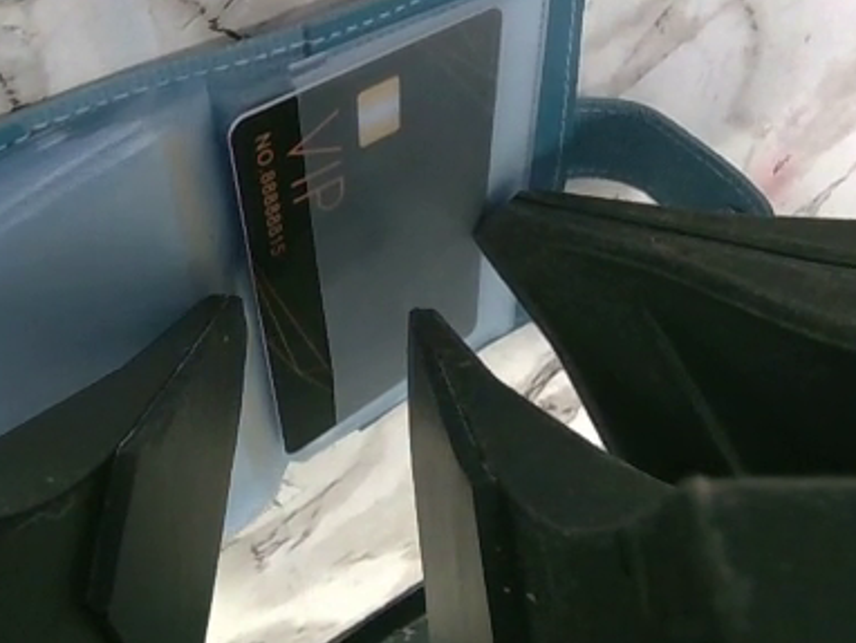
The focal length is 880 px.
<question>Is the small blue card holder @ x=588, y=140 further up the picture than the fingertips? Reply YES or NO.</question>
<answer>YES</answer>
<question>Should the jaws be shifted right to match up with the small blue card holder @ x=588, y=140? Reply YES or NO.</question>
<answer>YES</answer>
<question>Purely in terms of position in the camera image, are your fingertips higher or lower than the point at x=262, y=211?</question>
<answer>lower</answer>
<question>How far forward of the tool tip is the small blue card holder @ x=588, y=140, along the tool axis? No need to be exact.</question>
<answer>roughly 5 centimetres</answer>
